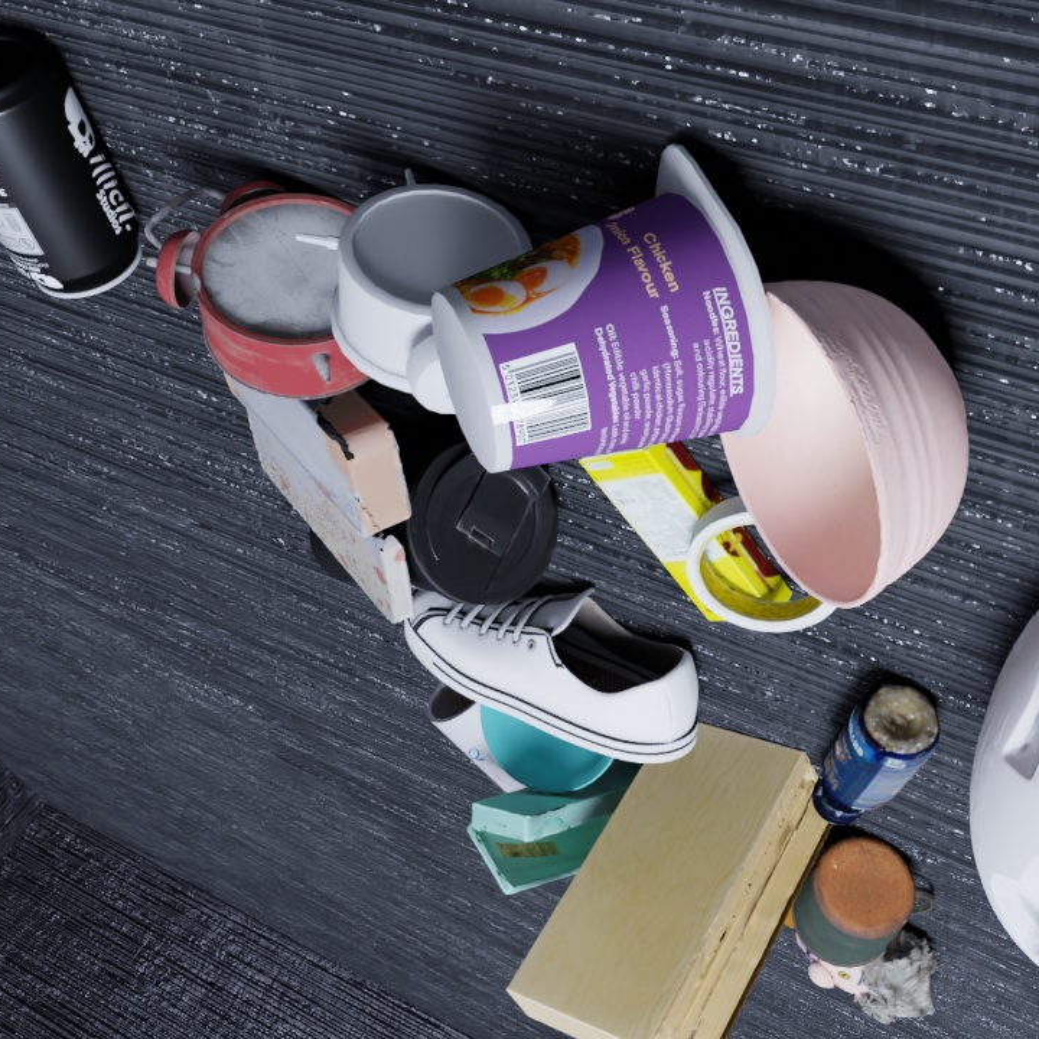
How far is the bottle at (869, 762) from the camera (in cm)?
89.1
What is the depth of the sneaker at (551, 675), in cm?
96.9
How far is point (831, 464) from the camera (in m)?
0.564
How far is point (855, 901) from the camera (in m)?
1.008
